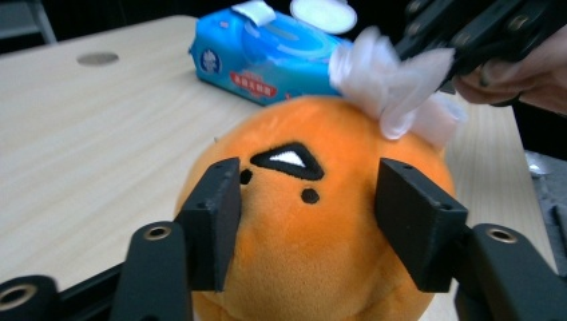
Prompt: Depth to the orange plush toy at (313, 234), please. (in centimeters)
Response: That's 8.9 cm.

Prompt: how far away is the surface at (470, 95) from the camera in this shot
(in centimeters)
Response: It's roughly 21.3 cm from the lens.

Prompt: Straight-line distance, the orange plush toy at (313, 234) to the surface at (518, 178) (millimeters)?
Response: Close to 278 mm.

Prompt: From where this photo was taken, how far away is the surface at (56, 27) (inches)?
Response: Looks like 63.7 in.

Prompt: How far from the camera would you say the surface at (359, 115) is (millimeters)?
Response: Maybe 129 mm.

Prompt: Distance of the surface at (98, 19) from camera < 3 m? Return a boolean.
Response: True

